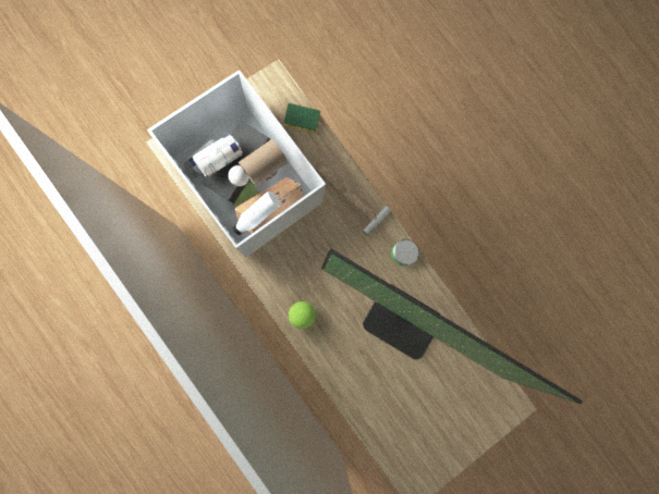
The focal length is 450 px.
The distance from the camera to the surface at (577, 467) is 2.31 metres.
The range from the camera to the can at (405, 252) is 1.44 metres.
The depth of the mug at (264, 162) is 1.22 metres.
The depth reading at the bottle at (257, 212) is 1.24 metres.
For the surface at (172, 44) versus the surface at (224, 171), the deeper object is the surface at (172, 44).
